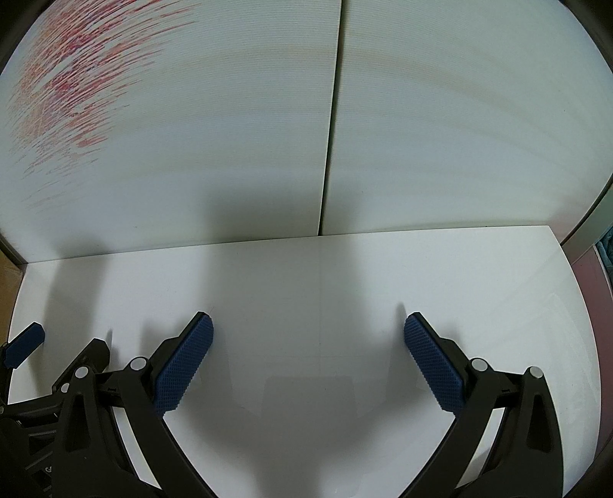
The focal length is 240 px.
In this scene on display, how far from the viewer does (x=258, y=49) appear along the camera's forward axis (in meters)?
0.081

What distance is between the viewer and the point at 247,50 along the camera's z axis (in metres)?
0.081

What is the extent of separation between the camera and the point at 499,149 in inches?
5.18
